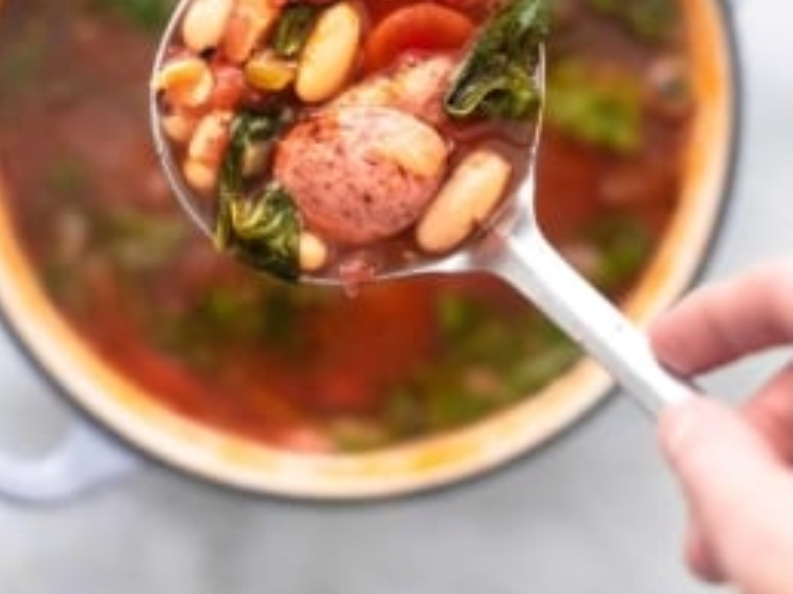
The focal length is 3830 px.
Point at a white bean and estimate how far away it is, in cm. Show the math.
Position in the image: (463, 200)
Edges: (424, 249), (500, 157)
Size in pixels = √((500 − 424)² + (249 − 157)²) = 119 px
Physical size ≈ 2.6 cm
Distance from the camera = focal length × physical size / size in pixels = 3830 × 2.6 / 119 = 83.7 cm
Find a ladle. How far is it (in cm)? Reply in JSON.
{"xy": [488, 243], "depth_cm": 86.0}
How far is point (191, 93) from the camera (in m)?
0.84
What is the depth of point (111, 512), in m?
1.00
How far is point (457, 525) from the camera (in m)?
0.99
